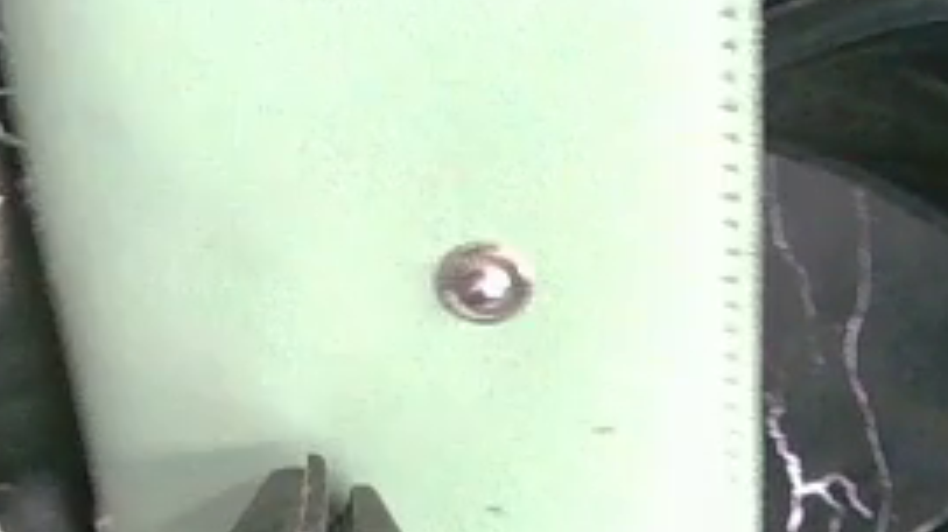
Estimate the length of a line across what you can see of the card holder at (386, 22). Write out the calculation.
Real span ~ 7.5 cm
Edges: (47, 263), (757, 158)
Span in pixels = sqrt((757 - 47)**2 + (263 - 158)**2) = 718 px
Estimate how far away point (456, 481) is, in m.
0.149
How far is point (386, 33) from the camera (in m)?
0.131
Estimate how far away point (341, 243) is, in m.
0.139
